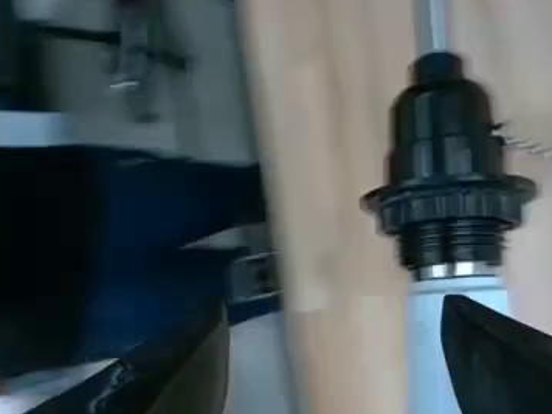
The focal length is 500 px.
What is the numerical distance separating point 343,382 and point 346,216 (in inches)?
6.36

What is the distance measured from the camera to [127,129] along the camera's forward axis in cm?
230.9

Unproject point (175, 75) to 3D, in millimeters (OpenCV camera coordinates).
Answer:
(-424, -560, 2195)

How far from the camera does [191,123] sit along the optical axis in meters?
2.139

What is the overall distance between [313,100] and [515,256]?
0.232 m

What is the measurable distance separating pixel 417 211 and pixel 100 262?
2.135ft

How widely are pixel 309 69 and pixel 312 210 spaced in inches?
5.25

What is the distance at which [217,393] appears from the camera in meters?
0.091

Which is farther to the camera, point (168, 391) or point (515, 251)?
point (515, 251)

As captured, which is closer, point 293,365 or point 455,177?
point 455,177

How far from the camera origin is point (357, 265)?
45.2cm

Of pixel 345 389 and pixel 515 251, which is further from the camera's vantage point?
pixel 345 389

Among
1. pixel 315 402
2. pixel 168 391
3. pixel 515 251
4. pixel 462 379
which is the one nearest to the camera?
pixel 168 391

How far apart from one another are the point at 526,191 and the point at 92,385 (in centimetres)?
13.1

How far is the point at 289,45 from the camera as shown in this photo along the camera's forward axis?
1.641 ft

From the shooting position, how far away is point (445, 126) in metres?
0.150

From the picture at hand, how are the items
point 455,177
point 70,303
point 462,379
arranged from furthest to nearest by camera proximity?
point 70,303 → point 455,177 → point 462,379

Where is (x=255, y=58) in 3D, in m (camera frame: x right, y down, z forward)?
(-0.022, -0.157, 0.543)

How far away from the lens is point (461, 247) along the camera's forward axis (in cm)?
14.4

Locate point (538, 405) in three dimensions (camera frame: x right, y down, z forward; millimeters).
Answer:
(37, 28, 69)

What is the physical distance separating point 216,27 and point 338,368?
1.764 m

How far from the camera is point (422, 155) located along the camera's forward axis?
0.150m

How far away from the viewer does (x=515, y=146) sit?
33.5 cm
